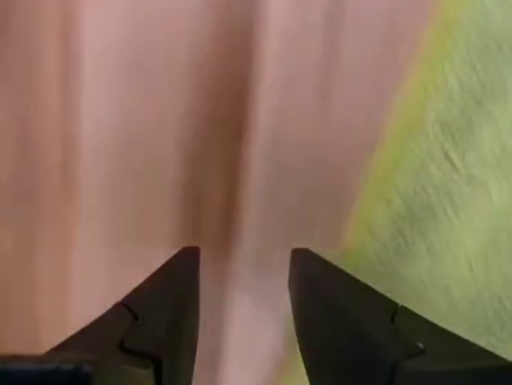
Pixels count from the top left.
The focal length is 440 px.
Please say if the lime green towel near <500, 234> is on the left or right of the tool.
Right
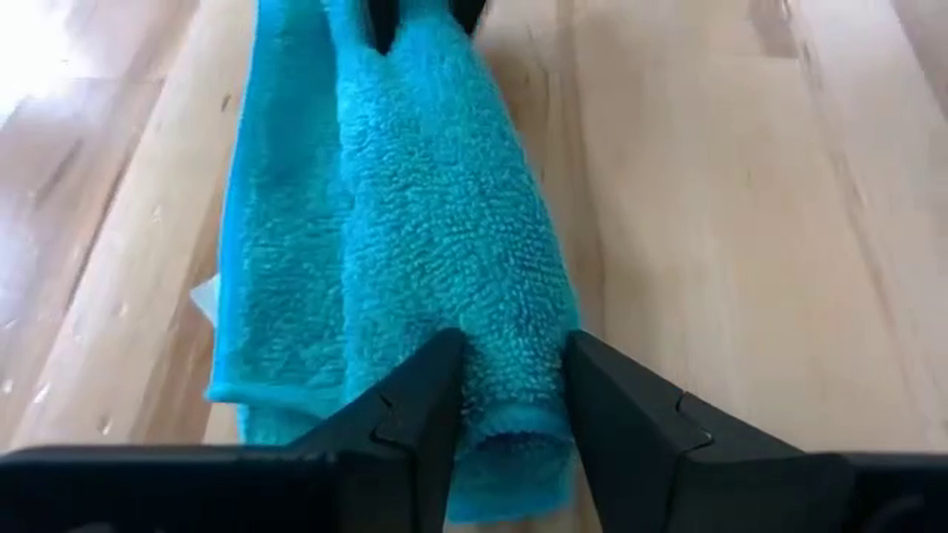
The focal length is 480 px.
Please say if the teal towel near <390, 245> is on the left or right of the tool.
Left
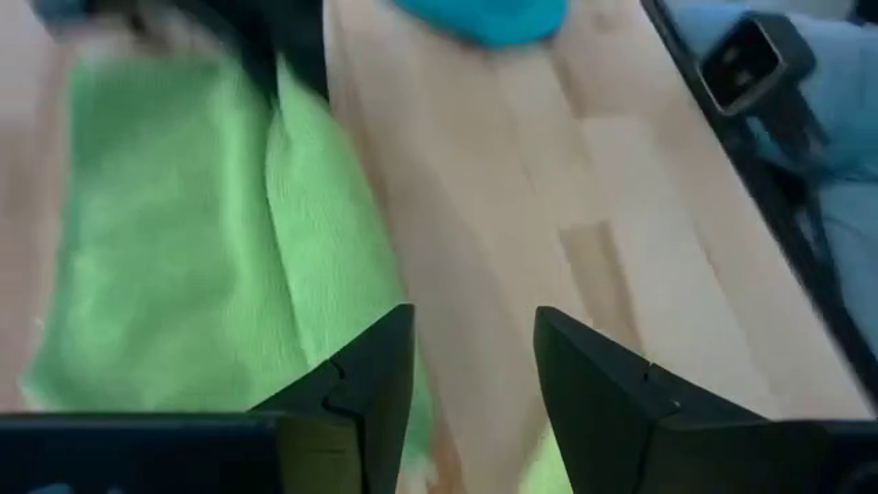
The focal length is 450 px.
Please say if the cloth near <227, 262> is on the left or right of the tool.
Left
